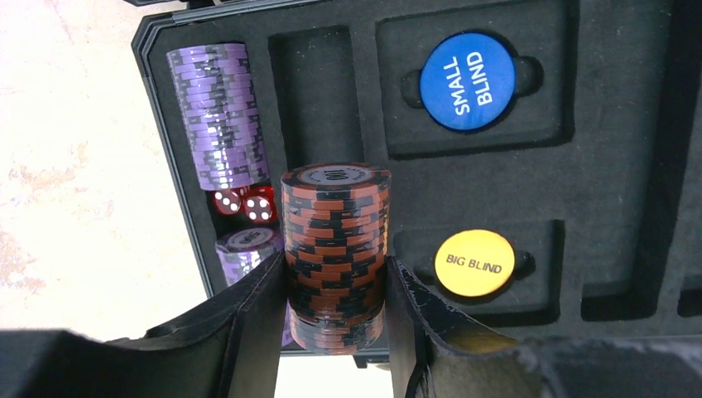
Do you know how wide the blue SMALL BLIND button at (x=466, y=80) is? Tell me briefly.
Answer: 0.048 meters or so.
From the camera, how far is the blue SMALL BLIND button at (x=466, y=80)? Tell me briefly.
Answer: I'd say 0.184 meters.
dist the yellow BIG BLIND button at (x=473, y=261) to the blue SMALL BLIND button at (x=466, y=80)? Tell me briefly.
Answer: Close to 0.106 meters.
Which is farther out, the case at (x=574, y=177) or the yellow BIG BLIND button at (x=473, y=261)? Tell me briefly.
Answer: I'd go with the yellow BIG BLIND button.
